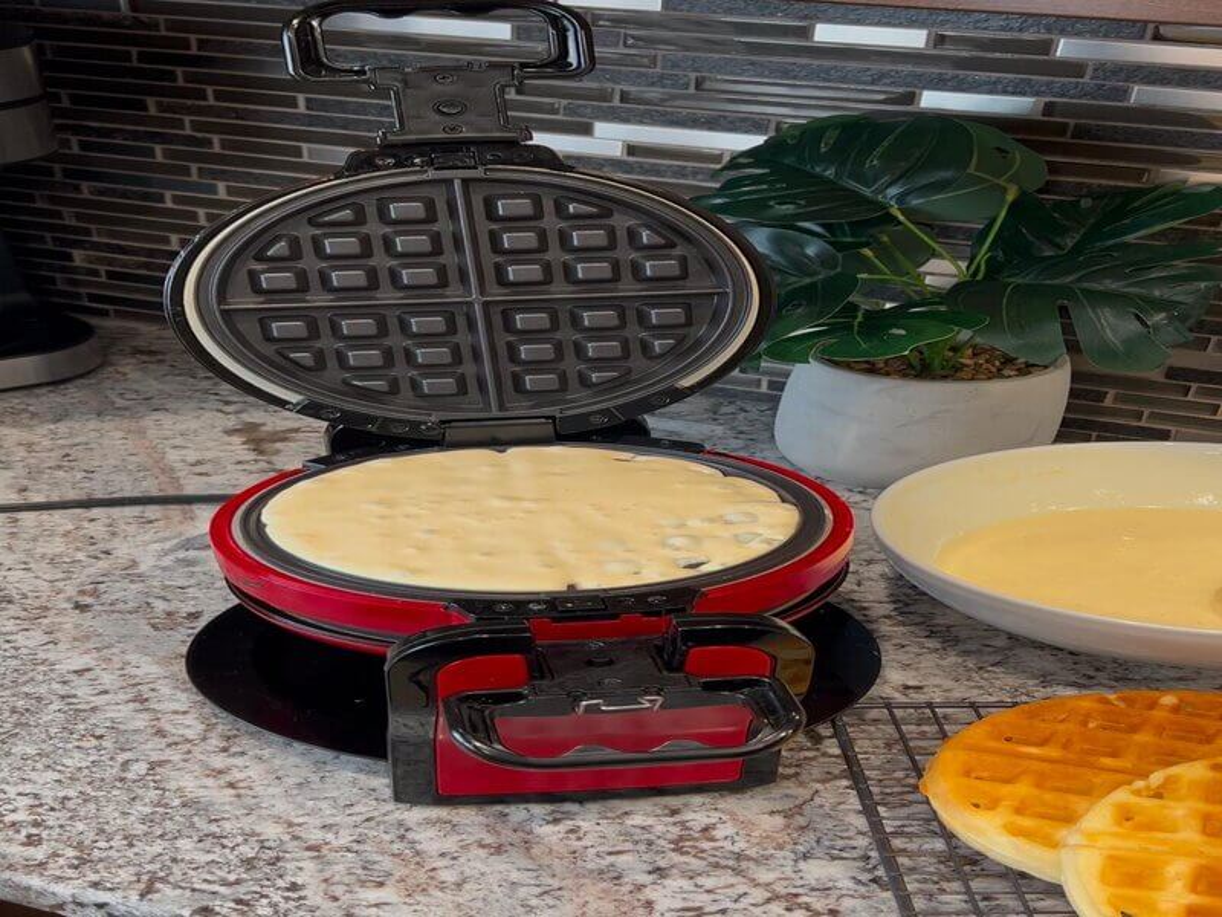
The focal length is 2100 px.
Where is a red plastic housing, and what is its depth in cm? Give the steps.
Location: (420, 613)
Endpoints: (237, 590), (846, 558)
Apparent size = √((846 - 237)² + (590 - 558)²) = 610 px
Real size ≈ 19.6 cm
Distance from the camera = focal length · real size / apparent size = 2100 · 19.6 / 610 = 67.5 cm
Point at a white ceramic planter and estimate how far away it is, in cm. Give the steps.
Location: (908, 419)
Endpoints: (776, 431), (1063, 407)
Apparent size = √((1063 - 776)² + (431 - 407)²) = 288 px
Real size ≈ 12.3 cm
Distance from the camera = focal length · real size / apparent size = 2100 · 12.3 / 288 = 89.7 cm
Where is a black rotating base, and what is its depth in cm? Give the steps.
Location: (358, 685)
Endpoints: (193, 679), (877, 667)
Apparent size = √((877 - 193)² + (679 - 667)²) = 684 px
Real size ≈ 23.0 cm
Distance from the camera = focal length · real size / apparent size = 2100 · 23.0 / 684 = 70.6 cm
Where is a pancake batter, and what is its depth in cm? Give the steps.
Location: (529, 520)
Endpoints: (263, 520), (795, 520)
Apparent size = 795 - 263 = 532 px
Real size ≈ 18.6 cm
Distance from the camera = focal length · real size / apparent size = 2100 · 18.6 / 532 = 73.4 cm
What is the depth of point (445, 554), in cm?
70.6
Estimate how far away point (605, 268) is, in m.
0.817
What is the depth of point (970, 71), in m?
0.931
